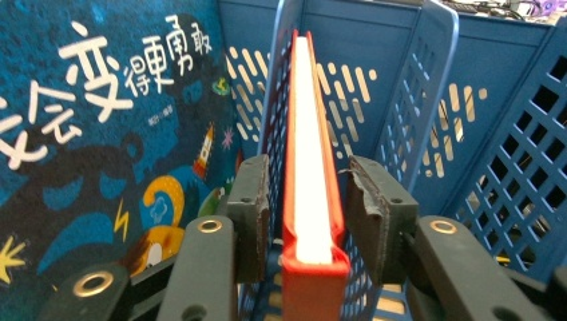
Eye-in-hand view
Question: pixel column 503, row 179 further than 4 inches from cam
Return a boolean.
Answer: true

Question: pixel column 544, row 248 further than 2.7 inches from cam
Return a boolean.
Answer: true

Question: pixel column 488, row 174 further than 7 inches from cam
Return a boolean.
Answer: true

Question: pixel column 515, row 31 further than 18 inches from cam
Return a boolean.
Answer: false

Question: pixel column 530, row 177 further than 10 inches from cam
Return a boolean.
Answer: false

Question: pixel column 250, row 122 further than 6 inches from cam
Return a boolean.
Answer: true

